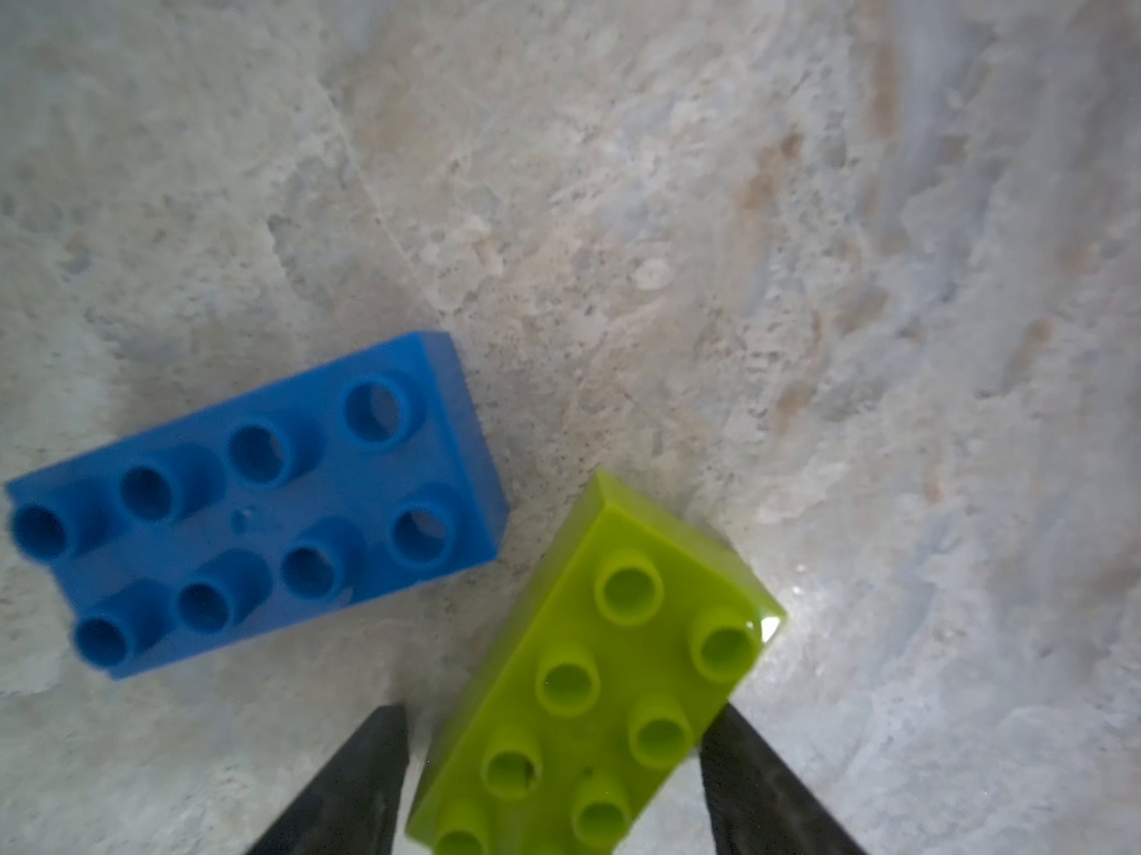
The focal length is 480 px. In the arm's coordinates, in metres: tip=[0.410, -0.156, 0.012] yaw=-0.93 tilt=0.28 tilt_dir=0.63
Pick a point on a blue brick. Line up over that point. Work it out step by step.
Blue brick: at (261, 502)
Spot straight below the gripper: (556, 718)
Error right in the picture ≈ -0.039 m
Error up in the picture ≈ 0.049 m
Picture right, in the arm's axes = (cos(yaw), sin(yaw)) = (cos(-0.93), sin(-0.93)) = (0.598, -0.802)
Picture up, in the arm's axes = (-sin(yaw), cos(yaw)) = (0.802, 0.598)
Move = error right × picture right + error up × picture up = -0.039 × (0.598, -0.802) + 0.049 × (0.802, 0.598) = (0.016, 0.061) m
New position = tip + move = (0.410, -0.156) + (0.016, 0.061) = (0.426, -0.095) m
Distance to move = √(0.016² + 0.061²) = 0.063 m
Lined up before moving (within 0.02 m)? 0.063 ≥ 0.02, so no
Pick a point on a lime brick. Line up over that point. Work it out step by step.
Lime brick: at (594, 681)
Spot straight below the gripper: (556, 718)
Error right in the picture ≈ 0.006 m
Error up in the picture ≈ 0.025 m
Picture right, in the arm's axes = (cos(yaw), sin(yaw)) = (cos(-0.93), sin(-0.93)) = (0.598, -0.802)
Picture up, in the arm's axes = (-sin(yaw), cos(yaw)) = (0.802, 0.598)
Move = error right × picture right + error up × picture up = 0.006 × (0.598, -0.802) + 0.025 × (0.802, 0.598) = (0.024, 0.010) m
New position = tip + move = (0.410, -0.156) + (0.024, 0.010) = (0.434, -0.146) m
Distance to move = √(0.024² + 0.010²) = 0.026 m
Lined up before moving (within 0.02 m)? 0.026 ≥ 0.02, so no
